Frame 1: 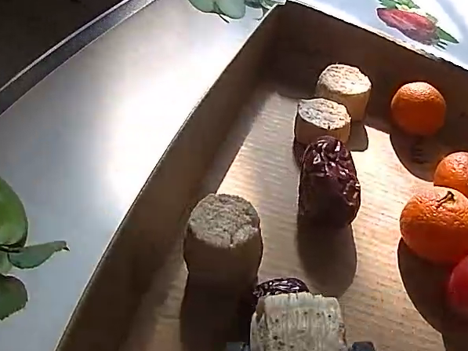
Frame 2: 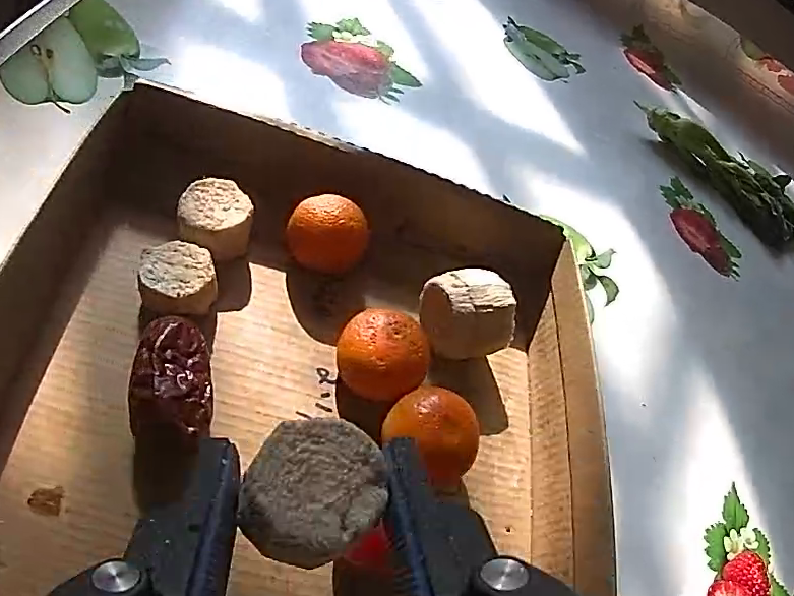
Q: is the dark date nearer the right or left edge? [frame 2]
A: left
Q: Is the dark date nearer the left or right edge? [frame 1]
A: right
